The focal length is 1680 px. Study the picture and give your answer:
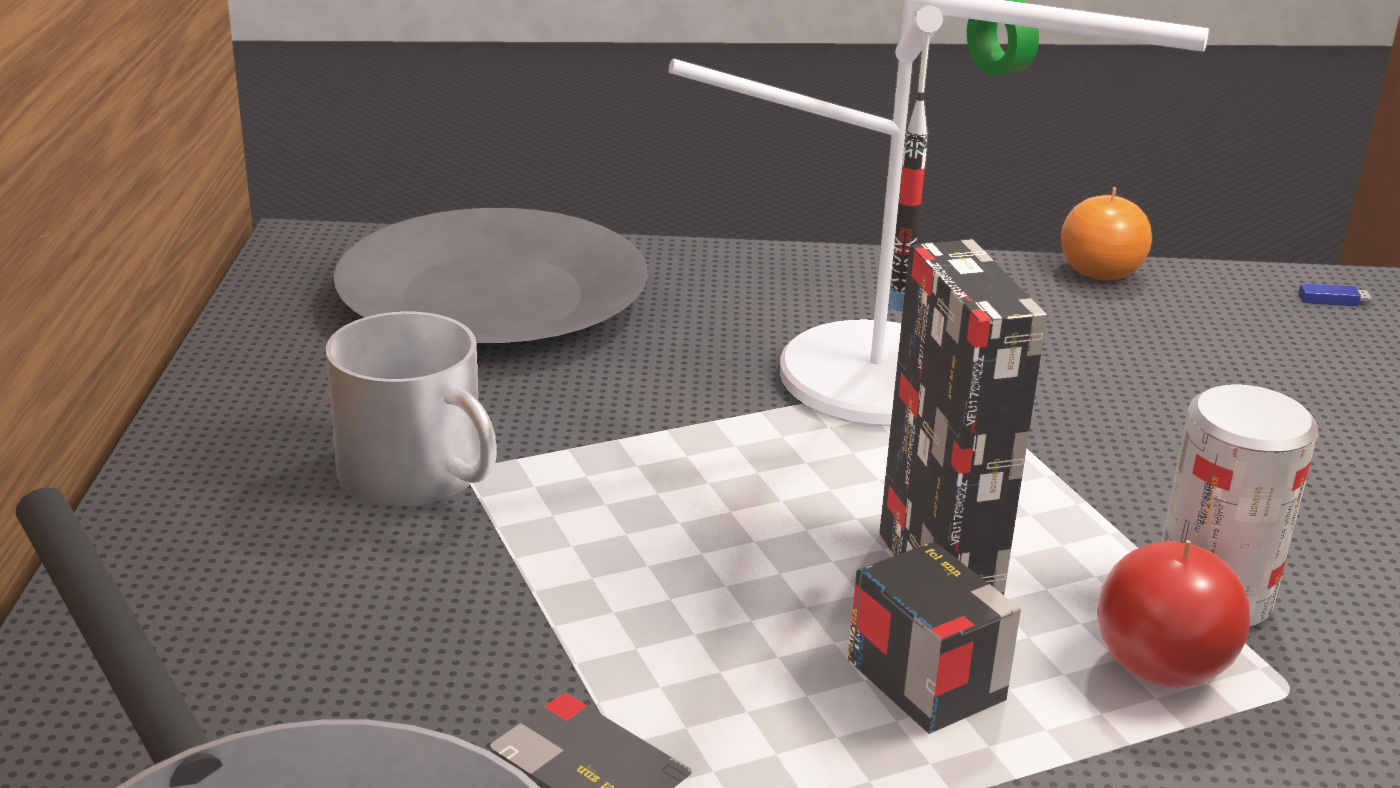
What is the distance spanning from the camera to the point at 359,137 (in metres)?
3.603

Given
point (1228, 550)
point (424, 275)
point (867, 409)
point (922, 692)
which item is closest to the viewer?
point (922, 692)

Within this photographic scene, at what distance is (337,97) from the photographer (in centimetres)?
381.2

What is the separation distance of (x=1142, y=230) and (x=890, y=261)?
0.886 ft

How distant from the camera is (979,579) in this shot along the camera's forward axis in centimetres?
84.9

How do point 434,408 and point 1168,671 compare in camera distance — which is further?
point 434,408

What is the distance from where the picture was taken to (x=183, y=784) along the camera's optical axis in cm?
64.3

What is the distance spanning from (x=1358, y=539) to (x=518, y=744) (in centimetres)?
52.2

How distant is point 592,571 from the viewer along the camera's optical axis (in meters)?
0.945

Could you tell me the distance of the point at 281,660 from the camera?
34.22 inches

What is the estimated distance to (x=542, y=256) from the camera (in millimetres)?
1291

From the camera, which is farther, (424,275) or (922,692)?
(424,275)

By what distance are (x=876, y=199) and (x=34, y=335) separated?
2.593 meters

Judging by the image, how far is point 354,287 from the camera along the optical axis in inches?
47.50

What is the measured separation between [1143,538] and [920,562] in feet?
0.658

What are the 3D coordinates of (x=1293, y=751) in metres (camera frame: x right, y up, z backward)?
(0.296, -0.178, -0.834)

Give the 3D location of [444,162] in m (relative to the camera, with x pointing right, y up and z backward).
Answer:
(-0.533, 0.483, -3.497)
